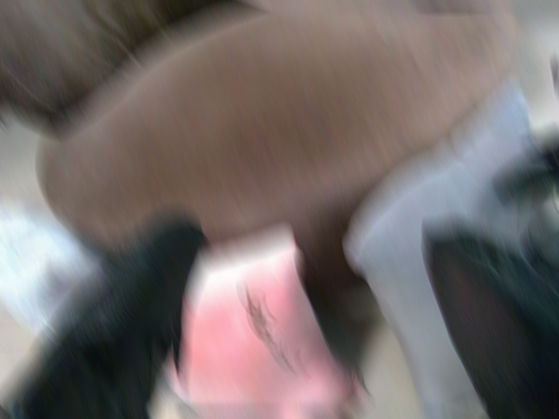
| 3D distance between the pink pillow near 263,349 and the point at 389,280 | 6.7 inches |
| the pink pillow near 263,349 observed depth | 16.3 inches |
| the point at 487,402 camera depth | 3.0 inches |
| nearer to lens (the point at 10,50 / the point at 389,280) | The point at 389,280 |
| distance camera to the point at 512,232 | 13.4 inches |
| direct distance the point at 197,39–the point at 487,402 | 27.6 inches |
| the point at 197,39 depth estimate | 25.4 inches |
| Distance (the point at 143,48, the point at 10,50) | 9.1 inches |
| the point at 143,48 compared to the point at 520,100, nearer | The point at 520,100 |
